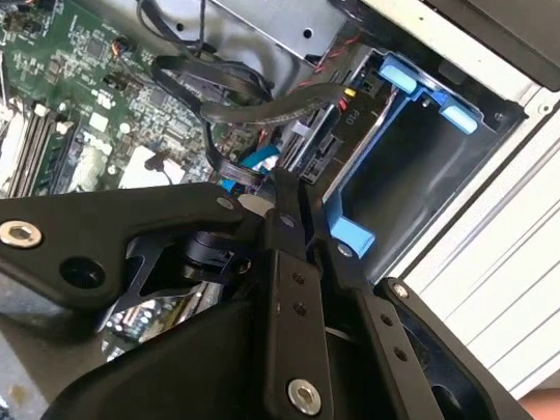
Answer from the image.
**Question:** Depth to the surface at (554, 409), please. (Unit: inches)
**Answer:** ~22.6 inches.

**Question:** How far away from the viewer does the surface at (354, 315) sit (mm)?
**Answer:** ~99 millimeters.

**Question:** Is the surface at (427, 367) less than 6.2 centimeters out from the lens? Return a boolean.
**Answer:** False

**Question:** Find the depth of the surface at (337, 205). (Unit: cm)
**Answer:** ~21.4 centimeters.

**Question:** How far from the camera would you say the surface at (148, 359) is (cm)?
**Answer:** ~6.7 centimeters.

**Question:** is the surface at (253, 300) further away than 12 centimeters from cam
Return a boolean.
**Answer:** False

